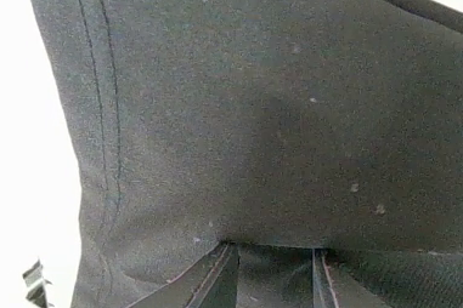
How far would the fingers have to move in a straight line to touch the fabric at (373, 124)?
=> Approximately 48 millimetres
